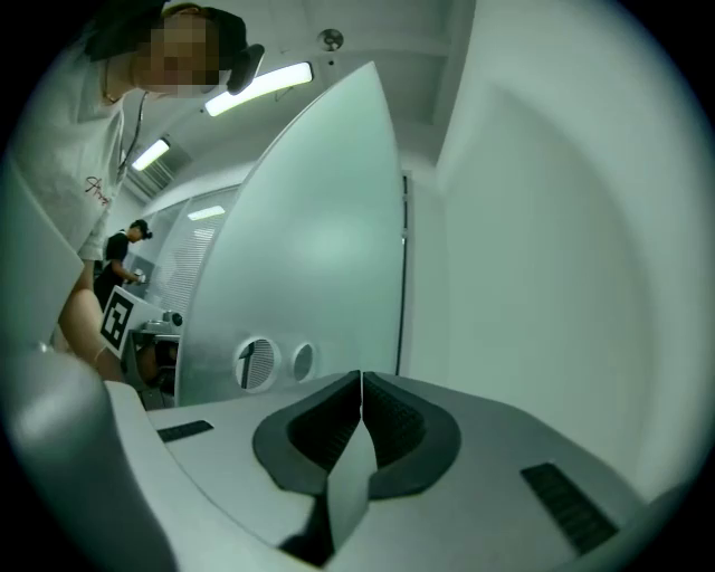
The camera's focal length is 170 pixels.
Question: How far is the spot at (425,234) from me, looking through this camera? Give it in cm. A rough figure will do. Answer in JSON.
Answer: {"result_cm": 97}

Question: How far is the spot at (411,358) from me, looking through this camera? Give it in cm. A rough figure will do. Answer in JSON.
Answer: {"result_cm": 76}

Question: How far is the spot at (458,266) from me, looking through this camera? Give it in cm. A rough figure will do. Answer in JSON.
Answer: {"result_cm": 81}

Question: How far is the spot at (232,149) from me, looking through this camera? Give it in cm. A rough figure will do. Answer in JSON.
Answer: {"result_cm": 179}

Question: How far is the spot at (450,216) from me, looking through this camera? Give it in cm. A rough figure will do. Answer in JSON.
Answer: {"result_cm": 94}

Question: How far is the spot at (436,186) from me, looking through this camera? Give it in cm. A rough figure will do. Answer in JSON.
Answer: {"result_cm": 111}

